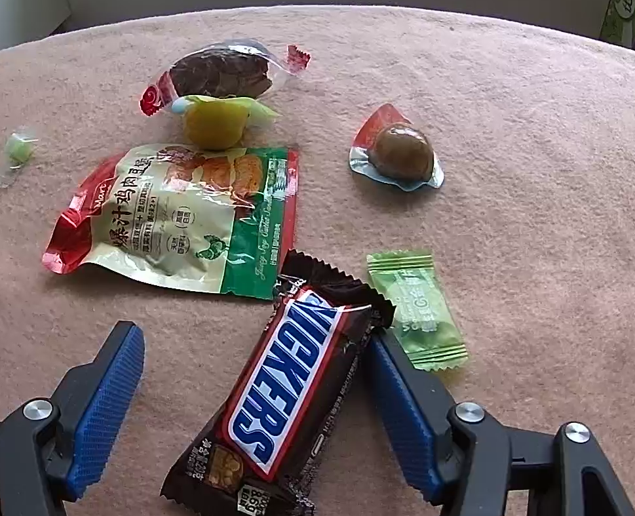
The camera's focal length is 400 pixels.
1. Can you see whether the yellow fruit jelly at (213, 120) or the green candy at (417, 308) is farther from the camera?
yellow fruit jelly
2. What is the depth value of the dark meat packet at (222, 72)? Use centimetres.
16.2
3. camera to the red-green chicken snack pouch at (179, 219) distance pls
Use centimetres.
14.1
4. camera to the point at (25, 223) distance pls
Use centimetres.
15.3
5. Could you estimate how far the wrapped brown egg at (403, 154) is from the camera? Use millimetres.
153
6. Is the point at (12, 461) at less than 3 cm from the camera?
No.
